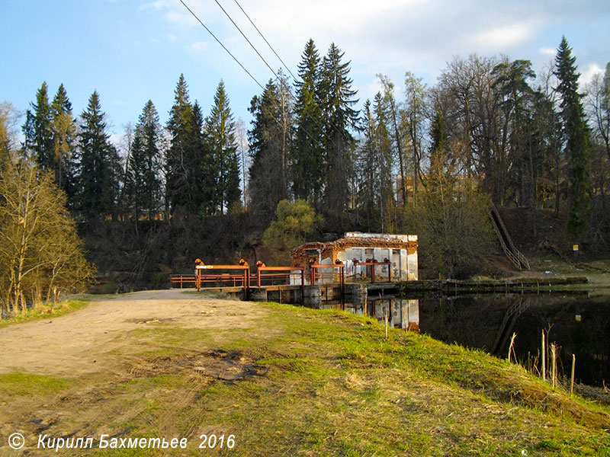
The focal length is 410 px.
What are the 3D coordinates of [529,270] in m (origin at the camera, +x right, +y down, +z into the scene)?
(18.98, 3.51, 35.03)

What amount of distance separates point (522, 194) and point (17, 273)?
4677 centimetres

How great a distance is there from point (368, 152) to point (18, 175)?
101 feet

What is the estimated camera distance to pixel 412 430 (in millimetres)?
3979

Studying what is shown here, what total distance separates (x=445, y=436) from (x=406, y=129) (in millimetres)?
42759

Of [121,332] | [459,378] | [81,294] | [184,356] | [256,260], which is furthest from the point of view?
[256,260]

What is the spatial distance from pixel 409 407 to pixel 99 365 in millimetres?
4842

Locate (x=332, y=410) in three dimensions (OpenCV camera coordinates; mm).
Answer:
(305, 1992, 4539)

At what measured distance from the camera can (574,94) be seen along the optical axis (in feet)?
131

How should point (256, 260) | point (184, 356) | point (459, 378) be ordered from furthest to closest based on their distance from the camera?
1. point (256, 260)
2. point (184, 356)
3. point (459, 378)

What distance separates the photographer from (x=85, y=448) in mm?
3658

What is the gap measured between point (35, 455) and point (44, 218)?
17294 mm

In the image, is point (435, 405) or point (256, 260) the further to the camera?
point (256, 260)

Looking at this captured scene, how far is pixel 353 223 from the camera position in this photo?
43844mm

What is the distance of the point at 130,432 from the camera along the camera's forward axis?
3986mm

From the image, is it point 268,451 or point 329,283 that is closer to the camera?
point 268,451

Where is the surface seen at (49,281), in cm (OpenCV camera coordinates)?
(-1209, 251, 1964)

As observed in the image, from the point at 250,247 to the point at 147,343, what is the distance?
37082 millimetres

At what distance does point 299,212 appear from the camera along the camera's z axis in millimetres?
37312

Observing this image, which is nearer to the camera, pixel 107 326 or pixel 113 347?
pixel 113 347

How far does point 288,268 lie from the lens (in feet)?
76.2

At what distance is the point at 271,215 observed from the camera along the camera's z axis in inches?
1700

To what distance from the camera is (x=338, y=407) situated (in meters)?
4.64
